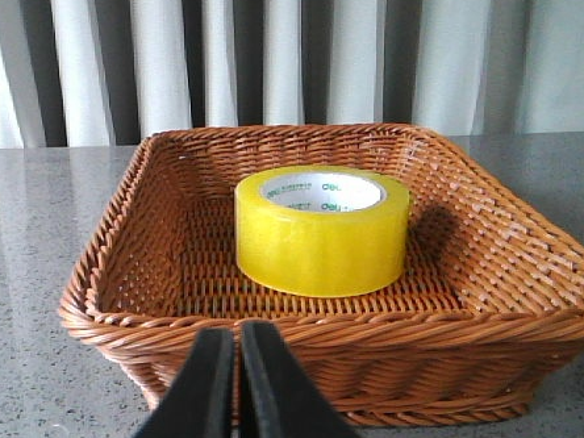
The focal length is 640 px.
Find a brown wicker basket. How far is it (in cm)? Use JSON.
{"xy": [499, 301], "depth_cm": 35.0}
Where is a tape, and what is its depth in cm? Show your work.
Location: (320, 229)
Edges: (236, 231), (405, 231)
Span in the image = 405 - 236 = 169 px
Real span ≈ 10.7 cm
Depth = focal length · real span / span in the image = 640 · 10.7 / 169 = 40.5 cm
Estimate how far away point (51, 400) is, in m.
0.320
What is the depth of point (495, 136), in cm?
77.7
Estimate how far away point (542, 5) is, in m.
0.748
